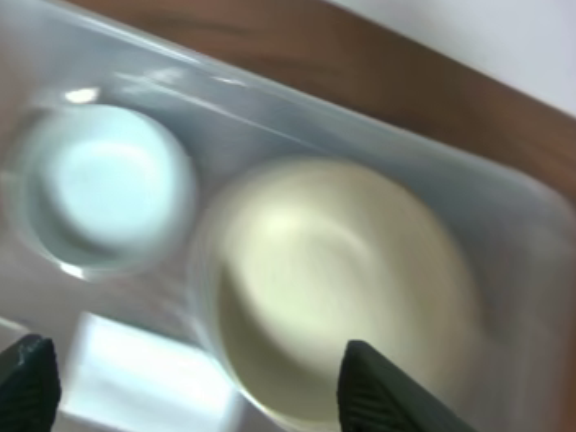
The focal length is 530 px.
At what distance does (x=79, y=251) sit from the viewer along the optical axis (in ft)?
1.269

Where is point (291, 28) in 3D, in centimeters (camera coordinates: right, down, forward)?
(0.2, -17.1, 48.2)

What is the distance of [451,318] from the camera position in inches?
13.97

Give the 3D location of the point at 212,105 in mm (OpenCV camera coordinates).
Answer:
(-52, -77, 360)

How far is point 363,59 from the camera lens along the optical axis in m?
0.496

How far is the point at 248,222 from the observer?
0.330m

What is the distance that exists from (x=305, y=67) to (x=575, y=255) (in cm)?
28.5

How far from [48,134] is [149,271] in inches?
5.36

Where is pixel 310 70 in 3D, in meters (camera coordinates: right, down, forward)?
(0.019, -0.130, 0.479)

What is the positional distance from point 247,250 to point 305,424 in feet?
0.337

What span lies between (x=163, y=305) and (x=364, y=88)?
26.1cm

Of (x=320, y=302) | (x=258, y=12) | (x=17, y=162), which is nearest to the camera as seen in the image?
(x=320, y=302)

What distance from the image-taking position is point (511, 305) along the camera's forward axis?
0.484m

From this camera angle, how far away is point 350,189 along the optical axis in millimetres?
350

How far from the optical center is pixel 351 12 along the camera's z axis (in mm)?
503

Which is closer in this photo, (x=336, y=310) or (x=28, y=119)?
(x=336, y=310)

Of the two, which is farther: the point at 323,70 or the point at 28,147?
the point at 323,70

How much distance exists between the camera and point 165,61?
30.4 cm

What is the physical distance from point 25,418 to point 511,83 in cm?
53.1

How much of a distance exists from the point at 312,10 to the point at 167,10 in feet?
0.443

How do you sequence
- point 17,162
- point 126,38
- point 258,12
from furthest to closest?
point 258,12 → point 17,162 → point 126,38

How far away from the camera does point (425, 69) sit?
511 mm

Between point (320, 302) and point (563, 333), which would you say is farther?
point (563, 333)
